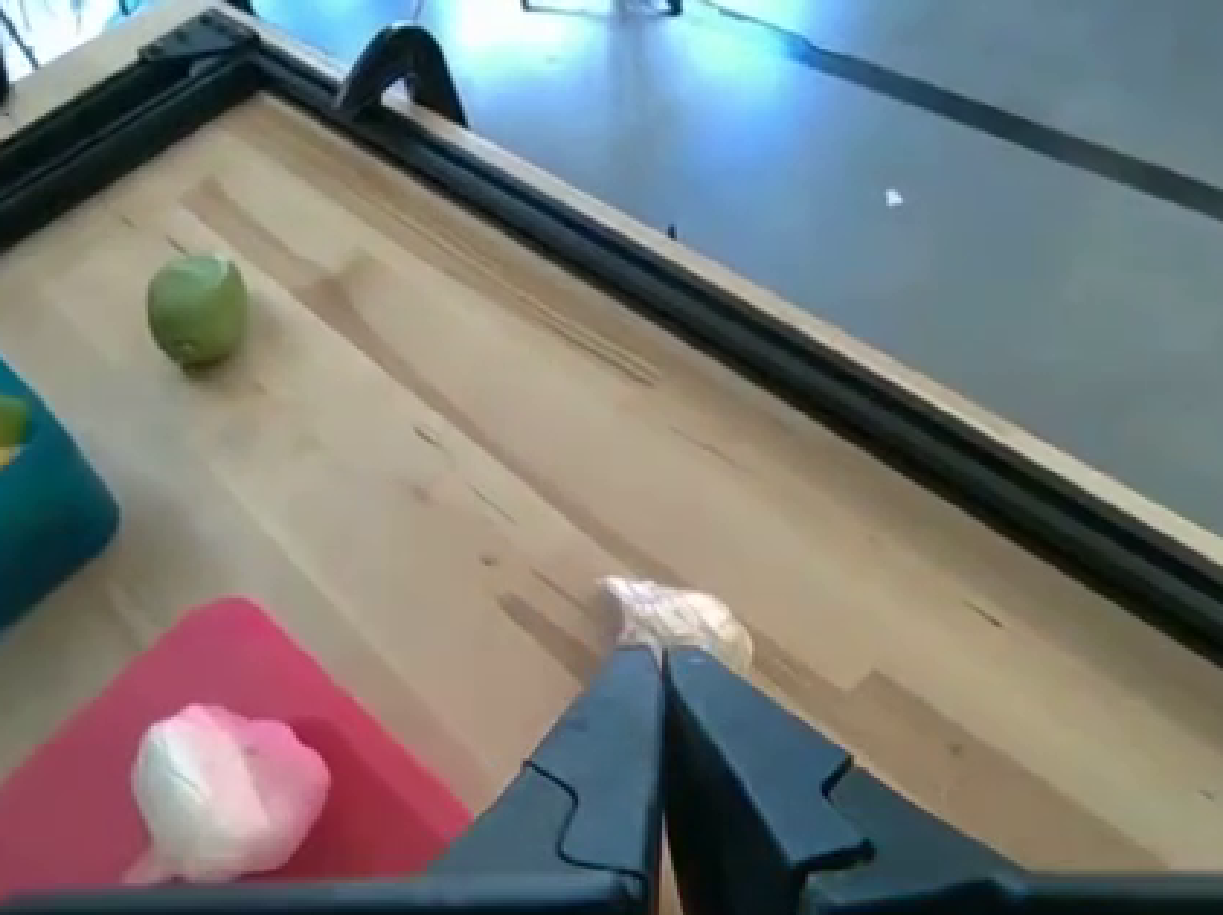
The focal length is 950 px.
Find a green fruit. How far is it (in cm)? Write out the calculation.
Pixel: (196, 291)
Opposite edges: (197, 257), (197, 364)
Size in the image = 364 − 257 = 107 px
True size ≈ 5.0 cm
Distance = focal length × true size ÷ size in the image = 950 × 5.0 ÷ 107 = 44.4 cm
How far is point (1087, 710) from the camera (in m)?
0.294
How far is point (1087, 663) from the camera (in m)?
0.302
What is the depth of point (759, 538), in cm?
34.8
